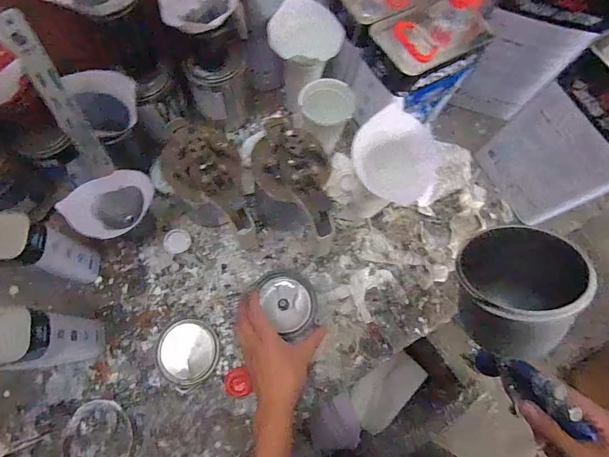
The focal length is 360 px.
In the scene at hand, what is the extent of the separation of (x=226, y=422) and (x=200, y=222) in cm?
31.6

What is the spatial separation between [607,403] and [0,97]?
6.391 ft

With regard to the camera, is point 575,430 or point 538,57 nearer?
point 575,430

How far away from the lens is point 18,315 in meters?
0.37

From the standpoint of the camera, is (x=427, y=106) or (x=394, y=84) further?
(x=427, y=106)

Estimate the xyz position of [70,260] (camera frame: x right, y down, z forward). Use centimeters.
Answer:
(-34.5, 4.7, 49.0)

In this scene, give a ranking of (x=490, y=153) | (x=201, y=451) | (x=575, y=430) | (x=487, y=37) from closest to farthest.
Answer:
1. (x=575, y=430)
2. (x=201, y=451)
3. (x=487, y=37)
4. (x=490, y=153)

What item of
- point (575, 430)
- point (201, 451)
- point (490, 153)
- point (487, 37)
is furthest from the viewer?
point (490, 153)

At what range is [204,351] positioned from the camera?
21.09 inches

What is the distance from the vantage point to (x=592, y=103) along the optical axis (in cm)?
48.6

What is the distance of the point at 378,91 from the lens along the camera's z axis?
1.879ft

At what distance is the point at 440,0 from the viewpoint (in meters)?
0.56

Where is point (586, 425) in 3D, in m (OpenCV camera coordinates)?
(0.269, 0.190, 0.375)

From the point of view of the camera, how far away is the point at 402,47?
530 mm

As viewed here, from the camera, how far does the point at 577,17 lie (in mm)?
528

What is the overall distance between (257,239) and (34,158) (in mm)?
369

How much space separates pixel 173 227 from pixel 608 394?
1.65 metres

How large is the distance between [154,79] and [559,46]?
1.998 feet

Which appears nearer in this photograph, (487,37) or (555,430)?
(555,430)

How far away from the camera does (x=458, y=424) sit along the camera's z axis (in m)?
0.60

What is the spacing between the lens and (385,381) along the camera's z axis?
0.75 metres

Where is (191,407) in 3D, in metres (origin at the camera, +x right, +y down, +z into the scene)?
(-0.169, 0.265, 0.510)

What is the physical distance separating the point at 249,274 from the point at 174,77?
0.34 meters
